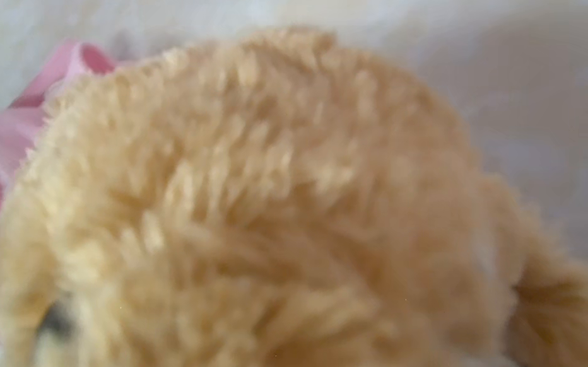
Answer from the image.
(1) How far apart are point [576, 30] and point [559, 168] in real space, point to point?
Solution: They're about 1.9 inches apart.
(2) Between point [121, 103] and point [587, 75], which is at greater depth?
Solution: point [587, 75]
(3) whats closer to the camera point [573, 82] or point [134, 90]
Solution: Closer: point [134, 90]
